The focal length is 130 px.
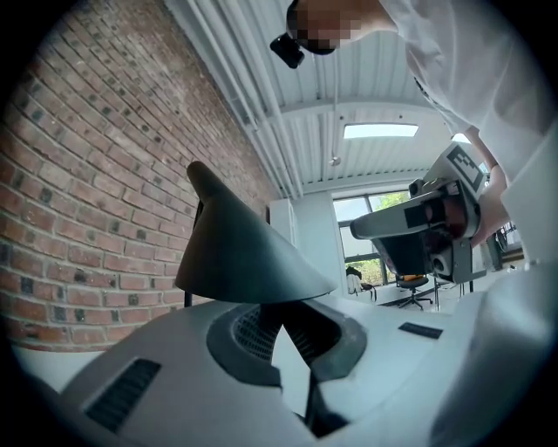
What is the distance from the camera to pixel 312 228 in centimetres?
281.7

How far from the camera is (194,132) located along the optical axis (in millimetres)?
632

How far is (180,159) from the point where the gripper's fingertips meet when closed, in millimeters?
777

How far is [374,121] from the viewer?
59.49 inches

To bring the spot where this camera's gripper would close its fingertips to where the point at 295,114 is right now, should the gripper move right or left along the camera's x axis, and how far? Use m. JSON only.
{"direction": "right", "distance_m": 0.168}

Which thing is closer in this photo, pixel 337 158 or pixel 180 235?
pixel 180 235

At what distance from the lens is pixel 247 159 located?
1378 mm

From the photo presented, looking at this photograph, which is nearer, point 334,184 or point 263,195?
point 263,195

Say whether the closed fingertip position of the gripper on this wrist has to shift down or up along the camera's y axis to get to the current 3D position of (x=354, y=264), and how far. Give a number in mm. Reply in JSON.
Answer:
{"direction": "down", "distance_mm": 889}

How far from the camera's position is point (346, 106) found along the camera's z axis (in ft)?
3.916

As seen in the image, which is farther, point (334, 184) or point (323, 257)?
point (334, 184)

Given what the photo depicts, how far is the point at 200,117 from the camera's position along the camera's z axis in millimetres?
662

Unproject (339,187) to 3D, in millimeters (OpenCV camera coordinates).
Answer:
(1384, -824, 2911)

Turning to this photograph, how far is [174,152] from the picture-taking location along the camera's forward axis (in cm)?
50.6

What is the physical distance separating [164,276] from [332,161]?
2.342m

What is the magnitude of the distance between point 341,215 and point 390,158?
5.599 ft

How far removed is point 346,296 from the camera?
2.153m

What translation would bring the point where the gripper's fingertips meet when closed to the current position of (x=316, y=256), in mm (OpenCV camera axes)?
(727, 643, 2485)

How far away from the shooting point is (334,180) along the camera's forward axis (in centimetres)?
296.3

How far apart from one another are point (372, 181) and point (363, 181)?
23.7 centimetres

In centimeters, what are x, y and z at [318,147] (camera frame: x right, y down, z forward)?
(67.6, -132.8, 213.4)

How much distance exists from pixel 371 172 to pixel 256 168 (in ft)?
8.924

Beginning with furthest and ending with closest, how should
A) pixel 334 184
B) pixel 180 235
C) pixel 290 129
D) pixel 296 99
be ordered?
pixel 334 184
pixel 290 129
pixel 296 99
pixel 180 235

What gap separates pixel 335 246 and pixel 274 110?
2.507 meters

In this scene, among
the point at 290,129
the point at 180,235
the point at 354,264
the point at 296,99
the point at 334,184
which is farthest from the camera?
the point at 334,184

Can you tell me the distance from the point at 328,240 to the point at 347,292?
109.0cm

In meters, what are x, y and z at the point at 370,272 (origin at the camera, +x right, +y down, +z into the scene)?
(1.957, 1.102, 2.442)
